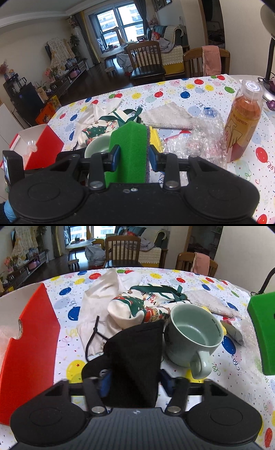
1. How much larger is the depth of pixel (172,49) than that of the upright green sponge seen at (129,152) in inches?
Approx. 56.4 inches
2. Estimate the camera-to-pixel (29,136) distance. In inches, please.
Approx. 16.8 inches
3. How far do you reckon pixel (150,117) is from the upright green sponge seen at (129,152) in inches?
Approx. 10.2 inches
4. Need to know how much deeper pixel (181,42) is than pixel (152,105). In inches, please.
Approx. 44.6 inches
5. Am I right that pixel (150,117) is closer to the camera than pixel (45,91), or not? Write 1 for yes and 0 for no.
1
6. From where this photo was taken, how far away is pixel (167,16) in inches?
Approx. 81.8 inches
